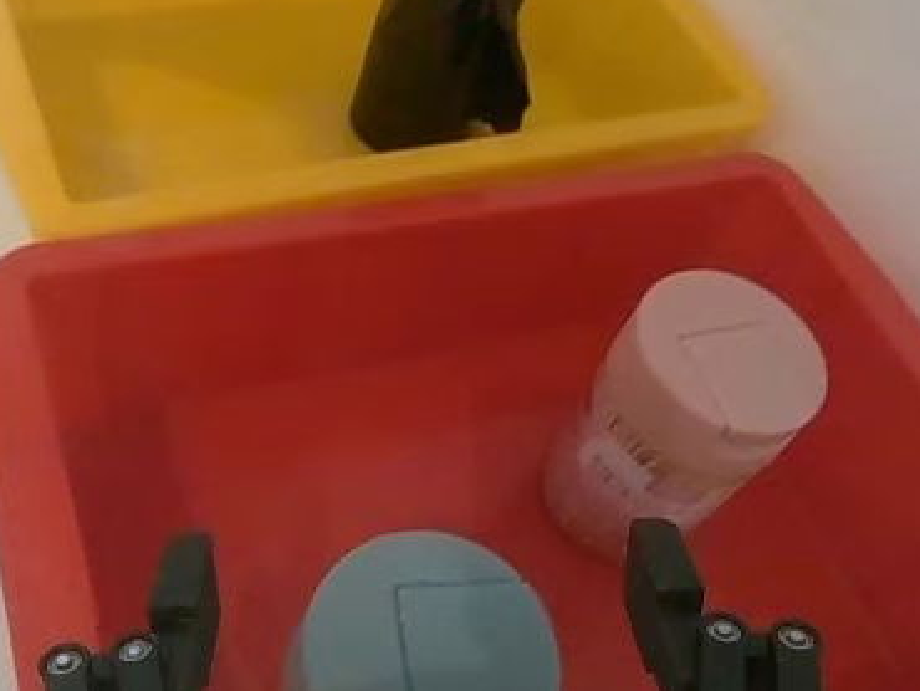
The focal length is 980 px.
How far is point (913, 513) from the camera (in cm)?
27.0
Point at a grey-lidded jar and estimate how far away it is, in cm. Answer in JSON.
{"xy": [416, 657], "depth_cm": 17.7}
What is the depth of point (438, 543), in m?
0.190
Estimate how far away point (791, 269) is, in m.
0.296
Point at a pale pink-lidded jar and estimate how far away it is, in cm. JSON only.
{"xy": [690, 403], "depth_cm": 22.5}
